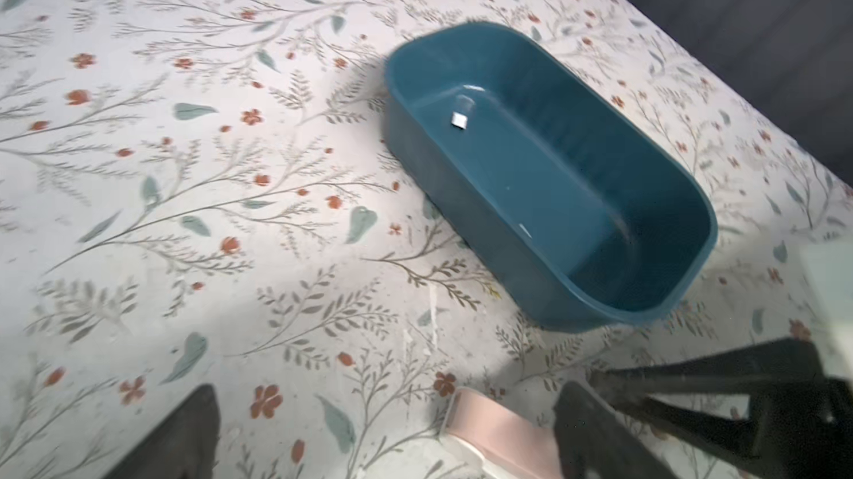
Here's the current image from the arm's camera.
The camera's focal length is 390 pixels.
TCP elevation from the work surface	14 centimeters
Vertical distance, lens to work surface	25 centimeters
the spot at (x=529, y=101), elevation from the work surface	3 centimeters
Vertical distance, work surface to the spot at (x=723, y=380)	11 centimeters
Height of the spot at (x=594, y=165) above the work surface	2 centimeters
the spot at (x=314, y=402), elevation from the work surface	0 centimeters
